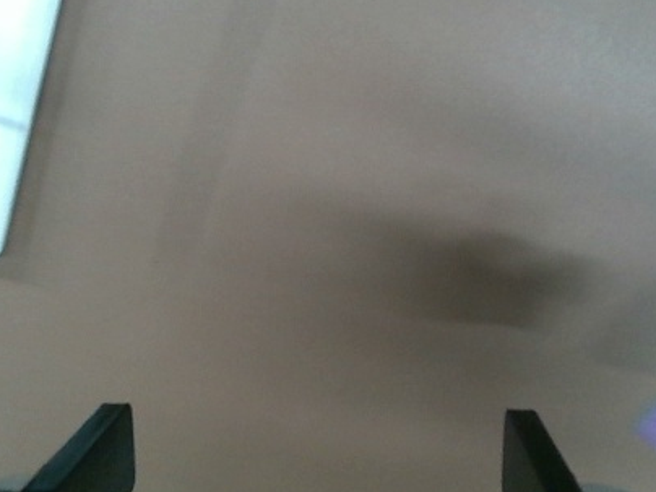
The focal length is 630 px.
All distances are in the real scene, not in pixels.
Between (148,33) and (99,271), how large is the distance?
0.19 metres

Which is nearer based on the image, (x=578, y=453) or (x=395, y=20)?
(x=395, y=20)

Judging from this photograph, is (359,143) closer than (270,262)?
Yes

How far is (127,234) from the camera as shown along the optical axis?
495mm

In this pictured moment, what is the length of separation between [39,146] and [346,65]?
23.3 cm

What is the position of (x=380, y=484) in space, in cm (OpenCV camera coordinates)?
(5.0, 22.2, 59.8)

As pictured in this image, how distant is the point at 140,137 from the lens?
46.8 centimetres

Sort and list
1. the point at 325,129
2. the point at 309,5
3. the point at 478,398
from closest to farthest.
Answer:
the point at 309,5, the point at 325,129, the point at 478,398

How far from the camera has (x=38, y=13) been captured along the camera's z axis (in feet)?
1.40

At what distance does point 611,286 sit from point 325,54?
1.032 ft

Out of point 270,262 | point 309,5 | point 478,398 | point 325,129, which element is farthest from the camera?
point 478,398

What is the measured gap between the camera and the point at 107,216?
1.605 ft

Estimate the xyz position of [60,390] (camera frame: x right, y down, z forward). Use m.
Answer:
(-0.222, 0.120, 0.543)

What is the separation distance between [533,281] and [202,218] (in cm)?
27.9

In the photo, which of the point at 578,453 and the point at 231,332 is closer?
the point at 231,332

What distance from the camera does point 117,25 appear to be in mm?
438

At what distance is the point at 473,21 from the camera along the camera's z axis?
449 millimetres

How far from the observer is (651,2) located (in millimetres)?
450

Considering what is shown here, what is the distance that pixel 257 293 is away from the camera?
0.52m

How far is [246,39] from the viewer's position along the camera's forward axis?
446mm

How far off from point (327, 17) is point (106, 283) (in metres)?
0.27

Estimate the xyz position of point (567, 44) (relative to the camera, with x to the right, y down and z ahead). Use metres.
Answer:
(0.181, -0.152, 0.458)

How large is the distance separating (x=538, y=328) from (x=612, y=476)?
0.627ft
